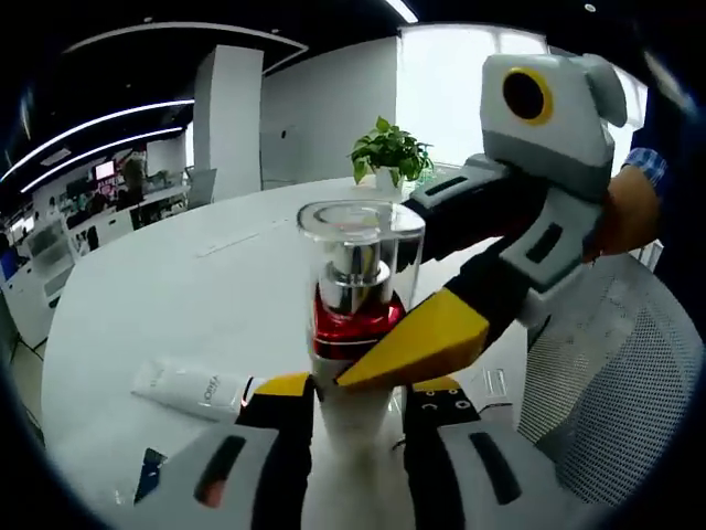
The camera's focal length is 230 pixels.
3D distance between the potted plant located at (389, 154) and the white tube located at (193, 387): 1.065m.
3D distance between the white pump bottle located at (355, 321) and the spot at pixel (232, 195): 3.106m.
3D distance between the spot at pixel (365, 173) and the round white table located at (188, 287): 1.074m.
3D distance between the spot at pixel (492, 384) and the spot at pixel (395, 136): 1.131m.
